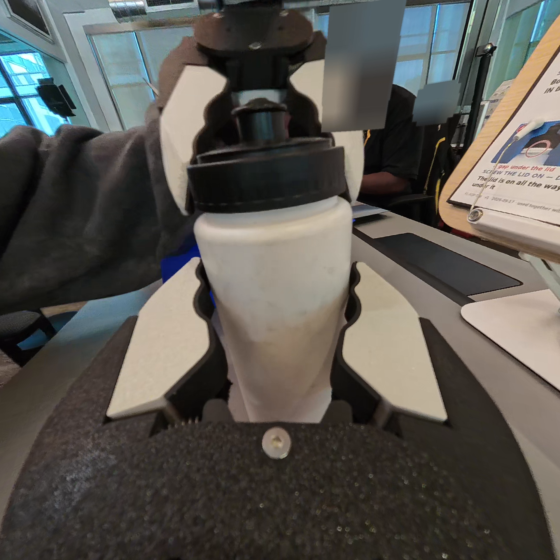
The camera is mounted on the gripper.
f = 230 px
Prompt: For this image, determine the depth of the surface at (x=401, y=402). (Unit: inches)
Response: It's roughly 2.4 in from the lens.

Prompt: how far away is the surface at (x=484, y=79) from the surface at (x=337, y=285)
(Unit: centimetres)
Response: Just about 104.9 cm.

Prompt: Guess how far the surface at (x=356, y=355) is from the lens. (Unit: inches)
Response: Maybe 2.9 in.

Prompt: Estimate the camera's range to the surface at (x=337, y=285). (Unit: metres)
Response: Roughly 0.103 m.

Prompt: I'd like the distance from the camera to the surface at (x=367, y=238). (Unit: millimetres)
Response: The surface at (x=367, y=238) sits about 555 mm away.

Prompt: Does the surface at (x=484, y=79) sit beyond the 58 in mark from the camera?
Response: no

